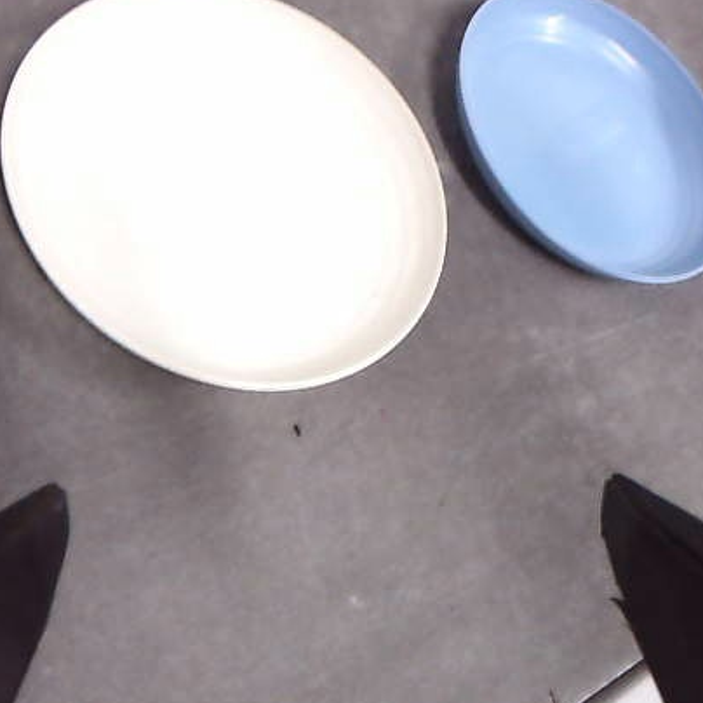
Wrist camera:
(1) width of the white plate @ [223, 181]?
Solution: around 20.2 cm
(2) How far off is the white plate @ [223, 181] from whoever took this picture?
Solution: around 37.0 cm
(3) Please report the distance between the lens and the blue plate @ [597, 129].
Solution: around 49.6 cm
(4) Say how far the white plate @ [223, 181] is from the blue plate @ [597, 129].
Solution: around 25.5 cm
